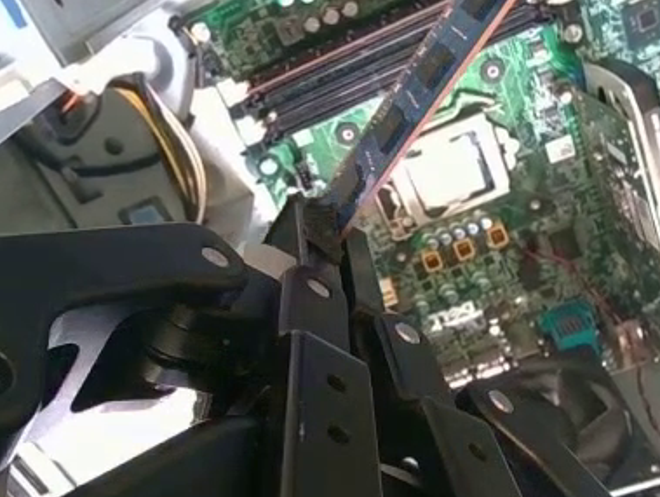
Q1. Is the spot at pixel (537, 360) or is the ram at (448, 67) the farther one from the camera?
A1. The spot at pixel (537, 360)

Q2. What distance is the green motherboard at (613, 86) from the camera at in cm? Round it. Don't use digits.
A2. Twenty-nine centimetres

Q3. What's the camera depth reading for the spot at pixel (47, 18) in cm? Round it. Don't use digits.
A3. Nineteen centimetres

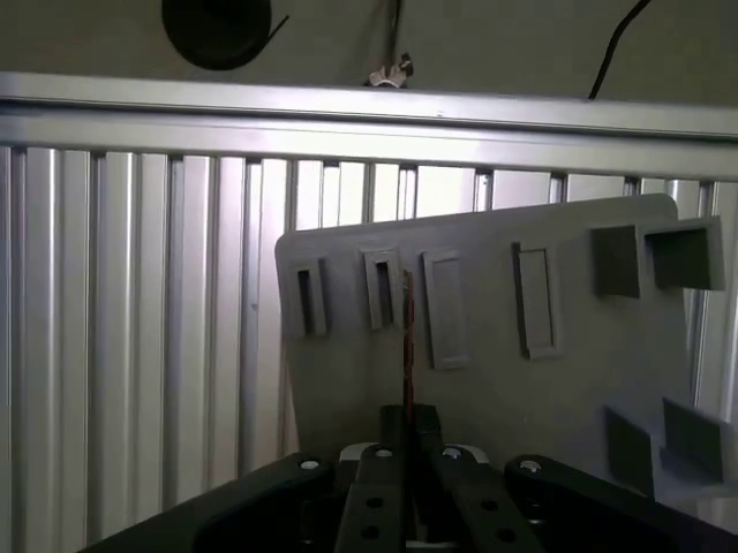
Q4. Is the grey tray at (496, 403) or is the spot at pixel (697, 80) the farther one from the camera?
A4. The spot at pixel (697, 80)

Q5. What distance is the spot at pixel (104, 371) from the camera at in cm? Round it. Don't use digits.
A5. Twenty-four centimetres

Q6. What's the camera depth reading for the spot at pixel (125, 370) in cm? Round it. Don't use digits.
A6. Twenty-four centimetres

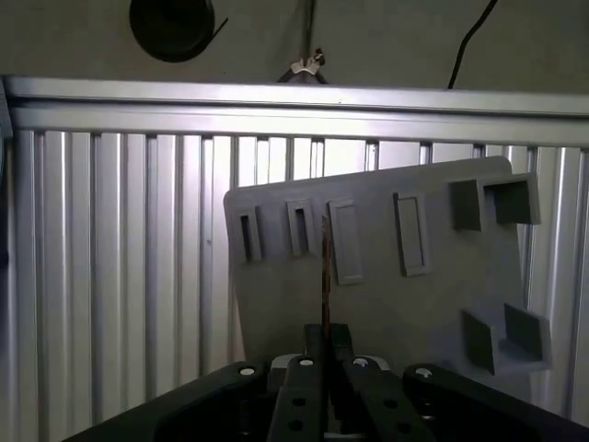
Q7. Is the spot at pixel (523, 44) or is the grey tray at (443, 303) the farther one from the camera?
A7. The spot at pixel (523, 44)

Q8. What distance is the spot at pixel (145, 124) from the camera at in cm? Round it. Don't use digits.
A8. Twenty-six centimetres

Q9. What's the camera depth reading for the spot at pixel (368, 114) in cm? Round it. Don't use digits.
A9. Twenty-six centimetres

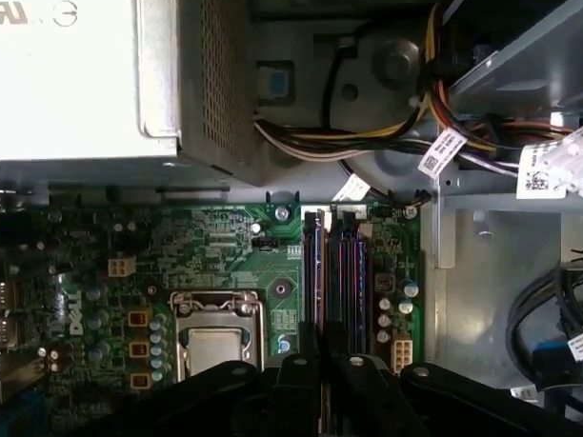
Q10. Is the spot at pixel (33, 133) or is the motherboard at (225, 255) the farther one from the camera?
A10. The motherboard at (225, 255)

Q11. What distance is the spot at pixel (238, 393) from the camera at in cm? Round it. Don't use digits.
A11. Ten centimetres

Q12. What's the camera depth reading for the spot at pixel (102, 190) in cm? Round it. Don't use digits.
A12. Twenty-one centimetres

